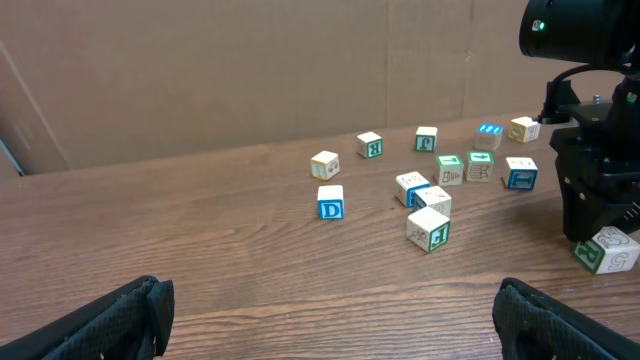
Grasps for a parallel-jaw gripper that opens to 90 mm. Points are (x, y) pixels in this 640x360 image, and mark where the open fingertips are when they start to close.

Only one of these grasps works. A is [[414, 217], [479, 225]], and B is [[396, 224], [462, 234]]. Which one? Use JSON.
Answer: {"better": "B", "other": "slips"}

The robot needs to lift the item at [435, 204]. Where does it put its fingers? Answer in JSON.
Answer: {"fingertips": [[397, 220], [468, 233]]}

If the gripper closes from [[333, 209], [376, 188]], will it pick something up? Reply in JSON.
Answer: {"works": false, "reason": "finger_hits_object"}

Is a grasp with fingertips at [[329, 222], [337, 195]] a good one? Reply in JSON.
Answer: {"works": true}

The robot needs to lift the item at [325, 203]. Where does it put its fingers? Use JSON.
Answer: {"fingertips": [[312, 208], [352, 207]]}

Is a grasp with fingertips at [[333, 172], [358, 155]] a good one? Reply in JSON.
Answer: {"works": false, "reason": "finger_hits_object"}

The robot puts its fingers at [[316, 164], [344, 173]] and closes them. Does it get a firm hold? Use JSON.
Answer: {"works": true}

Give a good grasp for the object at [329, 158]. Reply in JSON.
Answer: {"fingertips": [[304, 173], [346, 168]]}

